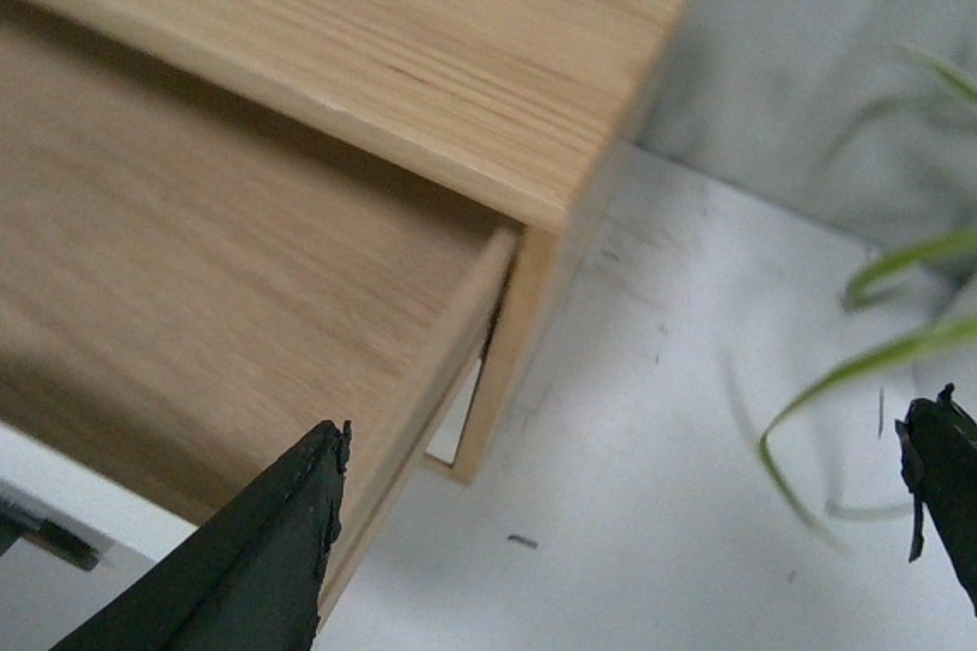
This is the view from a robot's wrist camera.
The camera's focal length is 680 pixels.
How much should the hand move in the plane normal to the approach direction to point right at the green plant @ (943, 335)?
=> It's 20.1 centimeters right and 13.5 centimeters down.
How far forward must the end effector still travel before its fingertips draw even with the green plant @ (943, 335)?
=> 21.2 centimeters forward.
